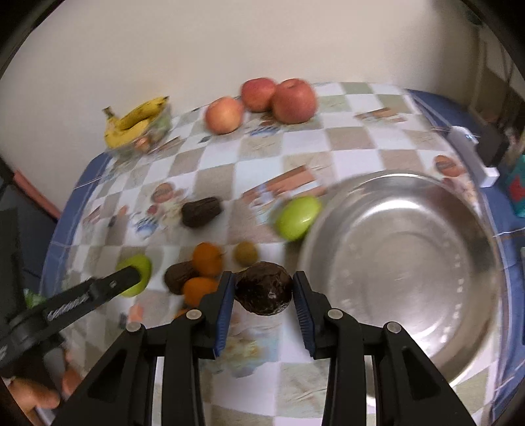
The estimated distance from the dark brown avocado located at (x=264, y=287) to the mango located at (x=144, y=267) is 135 millimeters.
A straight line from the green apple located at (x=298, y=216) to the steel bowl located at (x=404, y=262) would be 122 millimeters long.
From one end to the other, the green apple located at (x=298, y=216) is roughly 50 millimeters.
